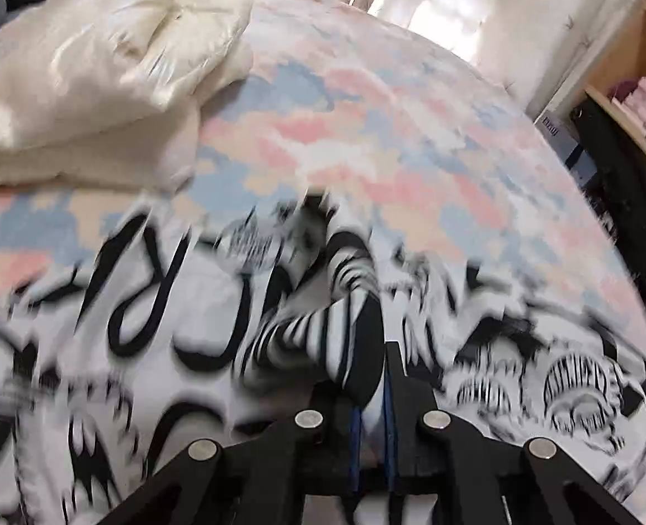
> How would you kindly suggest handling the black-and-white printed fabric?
Lift it gently, without snagging it.
> Judge whether the cream puffy jacket @ [105, 74] lies more than 39 cm away from the camera. Yes or no?
No
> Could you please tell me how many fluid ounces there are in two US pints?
There are 32 US fluid ounces in two US pints.
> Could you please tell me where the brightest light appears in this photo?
The brightest light appears near the top, towards the right, by the pale curtain-like material.
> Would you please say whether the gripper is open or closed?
The gripper's jaws look closed or nearly so.
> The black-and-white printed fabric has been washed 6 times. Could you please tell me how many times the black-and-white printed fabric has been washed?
6 times
> For this image, determine the depth of pixel [219, 231]. No need to be exact. Answer in a sentence.
That's 28 cm.
> Is the bed @ [366, 124] farther from the camera than pixel [125, 206], or is it the other way around? Answer in a sentence.
The bed @ [366, 124] lies farther out.
